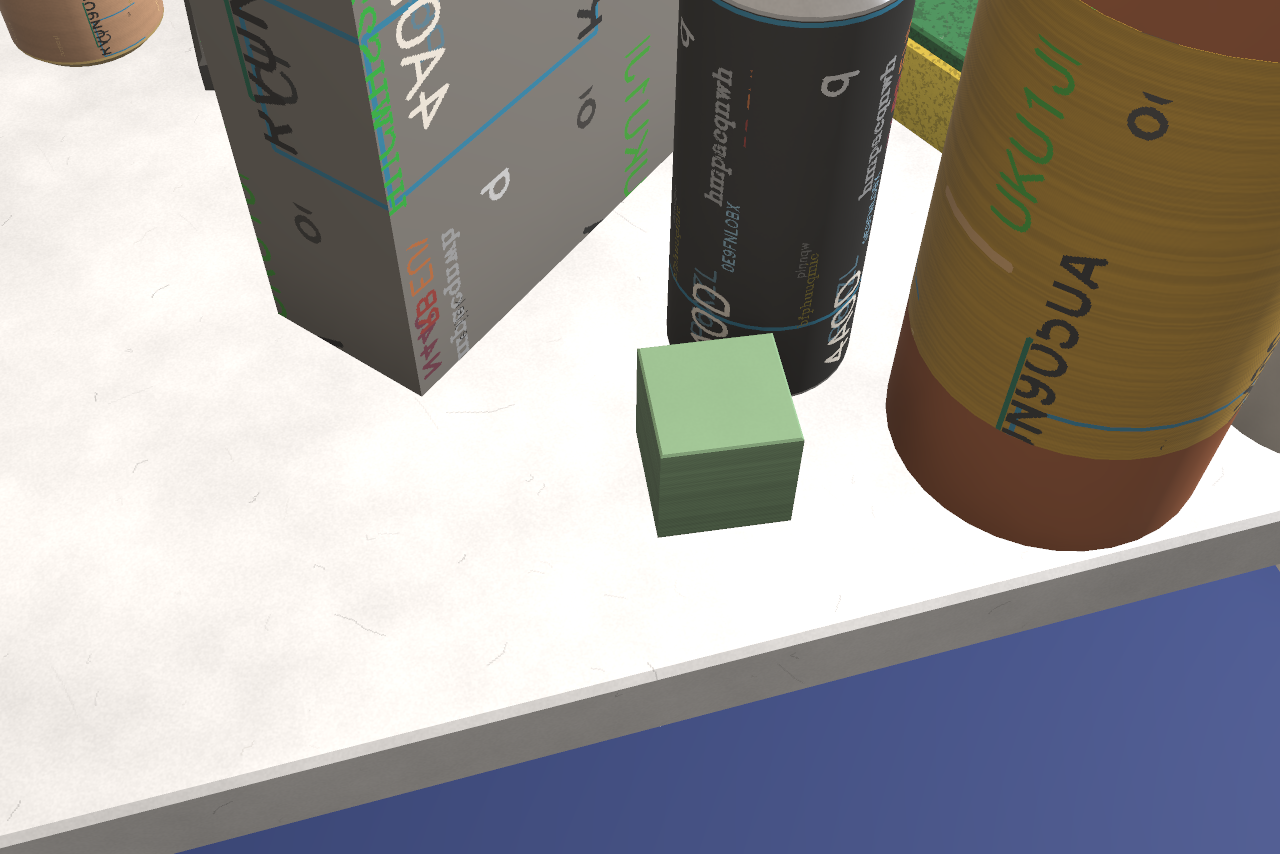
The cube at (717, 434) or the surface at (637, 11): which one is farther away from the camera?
the surface at (637, 11)
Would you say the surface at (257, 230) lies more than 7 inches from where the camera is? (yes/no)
yes
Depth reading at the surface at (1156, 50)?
approx. 9.7 inches
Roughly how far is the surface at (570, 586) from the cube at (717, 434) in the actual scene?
approx. 2.2 inches
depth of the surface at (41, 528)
approx. 14.3 inches
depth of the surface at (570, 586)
approx. 13.9 inches
